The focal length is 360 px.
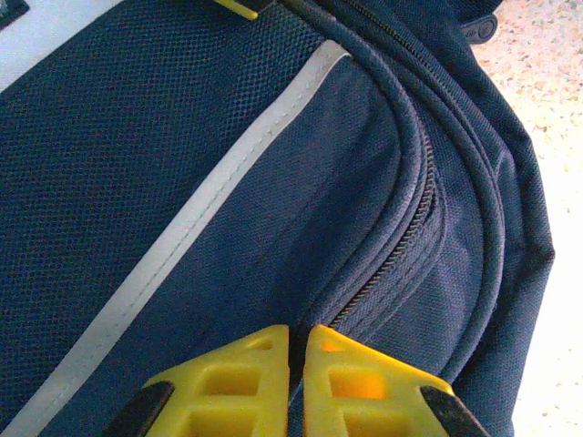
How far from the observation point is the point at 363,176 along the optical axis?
0.121 meters

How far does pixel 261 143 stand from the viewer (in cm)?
12.1

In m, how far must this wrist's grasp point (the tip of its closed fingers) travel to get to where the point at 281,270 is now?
0.029

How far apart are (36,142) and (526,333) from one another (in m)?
0.206

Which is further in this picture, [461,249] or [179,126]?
[461,249]

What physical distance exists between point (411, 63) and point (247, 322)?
0.378ft

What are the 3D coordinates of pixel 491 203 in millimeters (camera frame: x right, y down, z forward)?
(82, -6, 143)

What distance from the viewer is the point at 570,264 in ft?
0.569

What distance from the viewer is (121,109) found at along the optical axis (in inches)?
4.69

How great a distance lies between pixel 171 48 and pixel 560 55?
0.616 ft

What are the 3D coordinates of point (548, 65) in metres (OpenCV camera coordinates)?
(0.131, -0.078, 0.178)

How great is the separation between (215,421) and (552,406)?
0.189 meters

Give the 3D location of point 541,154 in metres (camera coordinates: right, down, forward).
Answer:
(0.126, -0.032, 0.177)

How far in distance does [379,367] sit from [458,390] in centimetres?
10.3

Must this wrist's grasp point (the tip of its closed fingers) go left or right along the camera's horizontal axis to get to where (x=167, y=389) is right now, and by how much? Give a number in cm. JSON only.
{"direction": "left", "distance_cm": 2.3}

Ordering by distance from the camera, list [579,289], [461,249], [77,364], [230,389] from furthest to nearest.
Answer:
[579,289] → [461,249] → [77,364] → [230,389]

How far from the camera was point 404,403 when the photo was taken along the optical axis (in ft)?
0.191

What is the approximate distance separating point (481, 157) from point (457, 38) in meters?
0.060

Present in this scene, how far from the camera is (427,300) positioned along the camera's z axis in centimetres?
13.4

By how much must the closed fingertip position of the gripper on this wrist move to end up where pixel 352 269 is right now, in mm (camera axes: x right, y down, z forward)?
(16, -19, 9)

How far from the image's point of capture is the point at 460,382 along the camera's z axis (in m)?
0.148

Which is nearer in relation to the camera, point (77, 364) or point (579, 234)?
point (77, 364)

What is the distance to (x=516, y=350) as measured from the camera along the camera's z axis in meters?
0.152

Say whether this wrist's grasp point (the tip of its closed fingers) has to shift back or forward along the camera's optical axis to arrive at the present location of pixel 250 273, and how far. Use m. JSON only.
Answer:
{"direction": "forward", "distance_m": 0.026}

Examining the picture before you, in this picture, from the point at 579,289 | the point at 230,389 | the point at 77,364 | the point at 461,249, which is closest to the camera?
the point at 230,389

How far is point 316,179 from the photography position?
12.5 cm
